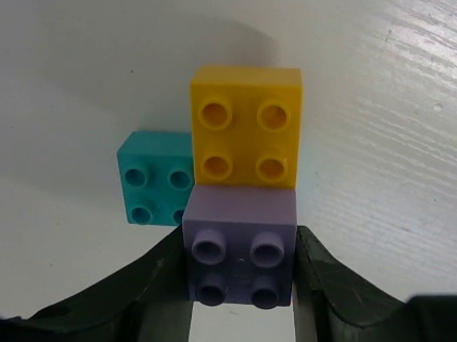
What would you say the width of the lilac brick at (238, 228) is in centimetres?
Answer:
Around 3.1 cm, I'd say.
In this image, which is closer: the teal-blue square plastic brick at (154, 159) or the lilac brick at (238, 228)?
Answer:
The lilac brick sits closer.
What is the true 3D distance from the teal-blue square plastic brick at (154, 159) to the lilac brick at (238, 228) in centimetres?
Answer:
Around 4.9 cm, point to point.
